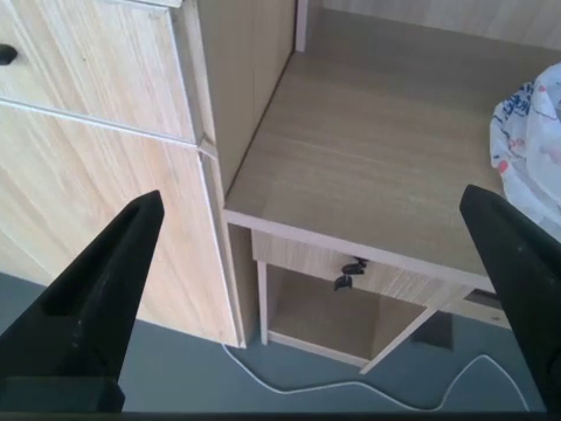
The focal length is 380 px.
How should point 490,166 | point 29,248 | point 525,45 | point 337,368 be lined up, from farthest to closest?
point 337,368, point 29,248, point 525,45, point 490,166

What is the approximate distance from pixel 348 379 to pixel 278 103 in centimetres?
76.7

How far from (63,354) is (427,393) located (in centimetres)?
110.7

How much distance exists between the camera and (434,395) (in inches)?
38.74

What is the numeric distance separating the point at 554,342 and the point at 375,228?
0.361 metres

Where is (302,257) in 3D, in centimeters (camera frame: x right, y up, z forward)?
(3.2, -6.6, 52.0)

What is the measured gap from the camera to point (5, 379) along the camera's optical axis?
0.216 feet

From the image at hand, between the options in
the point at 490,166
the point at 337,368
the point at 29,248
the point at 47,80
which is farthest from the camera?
the point at 337,368

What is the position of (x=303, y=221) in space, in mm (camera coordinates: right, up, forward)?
(28, -14, 442)

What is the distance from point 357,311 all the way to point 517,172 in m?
0.596

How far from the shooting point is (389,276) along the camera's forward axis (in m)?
0.499

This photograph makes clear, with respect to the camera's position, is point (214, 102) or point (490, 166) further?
point (490, 166)

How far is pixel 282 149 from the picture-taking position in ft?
1.646

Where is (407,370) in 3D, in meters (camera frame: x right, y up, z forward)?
(0.345, -0.431, 1.017)

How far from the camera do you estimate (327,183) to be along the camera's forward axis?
0.474m

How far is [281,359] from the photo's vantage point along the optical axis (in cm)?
101.0

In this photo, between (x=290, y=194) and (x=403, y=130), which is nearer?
(x=290, y=194)

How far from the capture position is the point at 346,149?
0.507 metres

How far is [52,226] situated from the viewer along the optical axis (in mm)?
602

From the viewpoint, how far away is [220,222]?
0.474 m

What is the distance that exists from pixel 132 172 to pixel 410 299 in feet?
1.326

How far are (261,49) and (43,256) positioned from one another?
60.1 cm

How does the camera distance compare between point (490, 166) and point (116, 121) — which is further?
point (490, 166)
